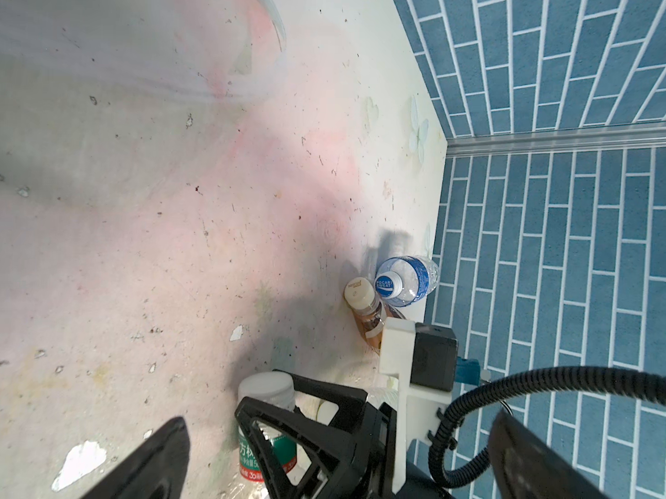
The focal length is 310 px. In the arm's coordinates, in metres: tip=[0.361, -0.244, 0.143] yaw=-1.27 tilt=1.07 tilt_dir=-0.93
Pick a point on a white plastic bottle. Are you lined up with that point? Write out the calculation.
White plastic bottle: pixel (409, 275)
Going straight down, the gripper lands at: (113, 336)
Error right in the image ≈ 0.312 m
Error up in the image ≈ -0.032 m (as if seen from straight overhead; perspective puts the point's pixel above the landing spot)
Image right, in the arm's axes = (cos(yaw), sin(yaw)) = (cos(-1.27), sin(-1.27)) = (0.296, -0.955)
Image up, in the arm's axes = (-sin(yaw), cos(yaw)) = (0.955, 0.296)
Move = error right × image right + error up × image up = 0.312 × (0.296, -0.955) + (-0.032) × (0.955, 0.296) = (0.062, -0.307) m
New position = tip + move = (0.361, -0.244) + (0.062, -0.307) = (0.423, -0.551) m
Distance to move = √(0.062² + (-0.307)²) = 0.313 m
Lined up (within 0.02 m)? 0.313 ≥ 0.02, so no
